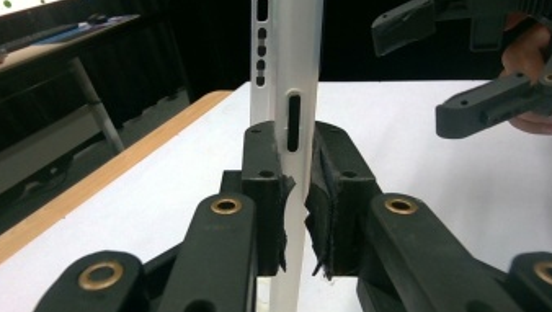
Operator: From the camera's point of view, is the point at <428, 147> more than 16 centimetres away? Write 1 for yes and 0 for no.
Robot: 1
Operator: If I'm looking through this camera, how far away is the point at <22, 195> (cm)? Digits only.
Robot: 180.6
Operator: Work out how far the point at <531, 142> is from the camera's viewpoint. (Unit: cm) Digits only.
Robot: 35.7
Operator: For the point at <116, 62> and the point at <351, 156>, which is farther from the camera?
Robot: point at <116, 62>
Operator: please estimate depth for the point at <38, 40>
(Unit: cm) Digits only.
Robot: 132.5
